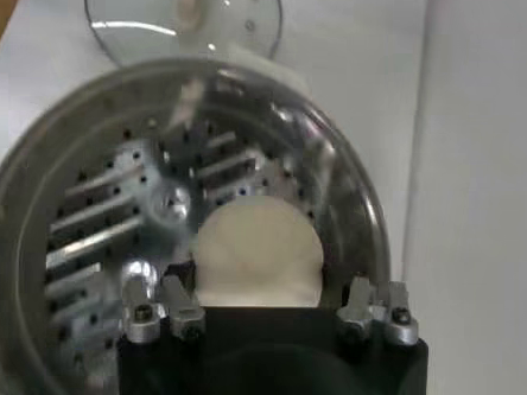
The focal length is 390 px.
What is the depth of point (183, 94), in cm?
34.4
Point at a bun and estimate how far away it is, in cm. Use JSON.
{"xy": [255, 255], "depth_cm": 22.0}
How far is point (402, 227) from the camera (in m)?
0.56
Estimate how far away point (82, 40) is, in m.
0.52
